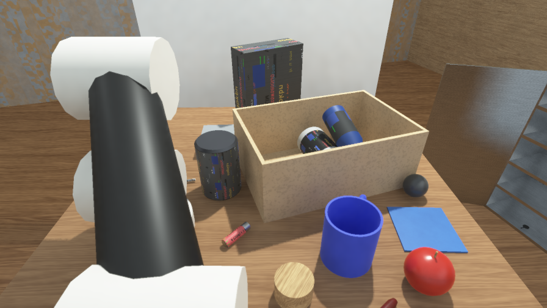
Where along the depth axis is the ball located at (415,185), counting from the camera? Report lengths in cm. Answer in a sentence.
The camera is separated from the ball located at (415,185) by 53.2 cm.
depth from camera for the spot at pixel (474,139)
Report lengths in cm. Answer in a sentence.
As far as I can tell, the spot at pixel (474,139) is 153.6 cm from the camera.
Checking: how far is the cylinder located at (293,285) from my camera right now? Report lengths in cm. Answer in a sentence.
Relative to the camera, the cylinder located at (293,285) sits at a depth of 37.6 cm.
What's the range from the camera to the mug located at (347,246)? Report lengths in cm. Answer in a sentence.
The camera sees the mug located at (347,246) at a depth of 38.6 cm.
